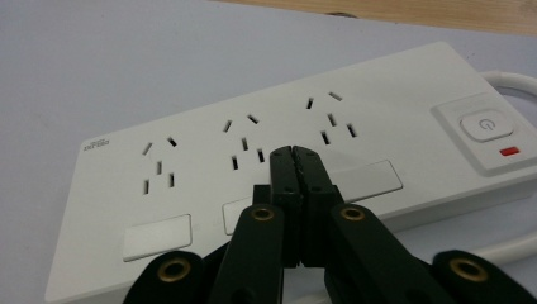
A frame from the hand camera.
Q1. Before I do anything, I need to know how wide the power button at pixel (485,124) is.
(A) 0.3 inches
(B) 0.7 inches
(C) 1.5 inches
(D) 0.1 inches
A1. (B) 0.7 inches

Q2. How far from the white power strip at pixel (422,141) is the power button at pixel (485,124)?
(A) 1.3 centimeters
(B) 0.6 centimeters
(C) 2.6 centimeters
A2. (C) 2.6 centimeters

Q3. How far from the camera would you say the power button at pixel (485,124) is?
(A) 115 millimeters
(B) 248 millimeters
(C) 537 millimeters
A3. (A) 115 millimeters

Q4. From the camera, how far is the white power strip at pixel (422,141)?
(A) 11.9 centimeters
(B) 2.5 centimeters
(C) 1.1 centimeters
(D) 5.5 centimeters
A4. (A) 11.9 centimeters

